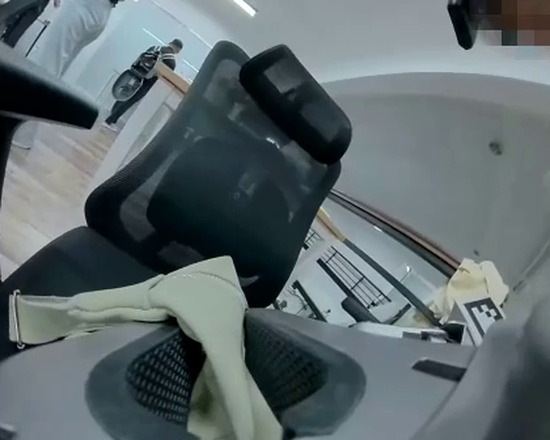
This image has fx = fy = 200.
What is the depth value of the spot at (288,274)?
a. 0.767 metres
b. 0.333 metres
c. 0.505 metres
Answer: c
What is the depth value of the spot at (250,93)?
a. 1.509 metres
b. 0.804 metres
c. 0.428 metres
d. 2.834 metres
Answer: c
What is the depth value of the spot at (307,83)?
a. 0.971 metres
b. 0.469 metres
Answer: b
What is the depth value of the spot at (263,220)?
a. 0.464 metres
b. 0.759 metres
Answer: a
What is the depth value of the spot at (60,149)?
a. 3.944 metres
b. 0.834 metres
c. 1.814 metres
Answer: b
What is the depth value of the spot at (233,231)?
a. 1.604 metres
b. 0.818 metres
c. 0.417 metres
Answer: c
